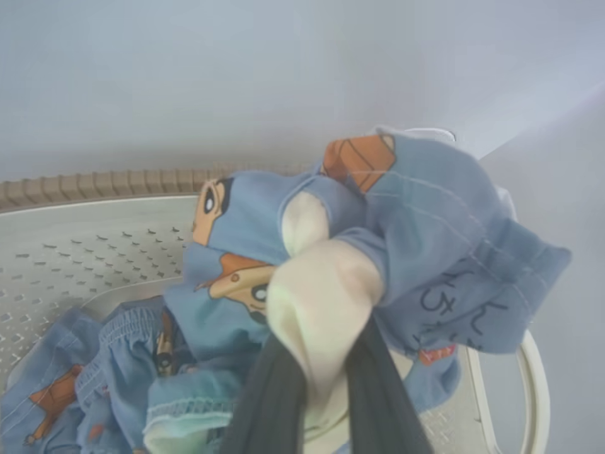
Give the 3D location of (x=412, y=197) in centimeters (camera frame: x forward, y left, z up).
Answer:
(7.7, -2.8, 0.7)

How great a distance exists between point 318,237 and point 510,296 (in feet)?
0.179

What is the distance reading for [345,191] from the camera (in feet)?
0.266

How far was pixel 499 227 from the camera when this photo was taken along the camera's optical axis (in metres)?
0.080

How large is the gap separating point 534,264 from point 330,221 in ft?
0.189

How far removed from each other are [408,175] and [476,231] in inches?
0.93

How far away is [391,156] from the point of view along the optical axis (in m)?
0.081

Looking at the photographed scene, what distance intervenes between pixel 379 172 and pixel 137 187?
14.9 centimetres

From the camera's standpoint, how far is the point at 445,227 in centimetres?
7.5

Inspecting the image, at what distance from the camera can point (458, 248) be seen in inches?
3.00

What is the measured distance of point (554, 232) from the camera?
36.5 cm

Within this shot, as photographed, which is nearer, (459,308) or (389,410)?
(389,410)

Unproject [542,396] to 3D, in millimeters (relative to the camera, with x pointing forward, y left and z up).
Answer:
(126, -111, -78)

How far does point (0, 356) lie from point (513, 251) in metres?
0.273

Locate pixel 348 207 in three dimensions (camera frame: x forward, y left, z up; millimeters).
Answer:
(79, -12, 5)

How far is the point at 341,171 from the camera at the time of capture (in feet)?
0.279

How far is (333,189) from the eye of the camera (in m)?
0.079

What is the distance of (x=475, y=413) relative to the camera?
0.153 metres
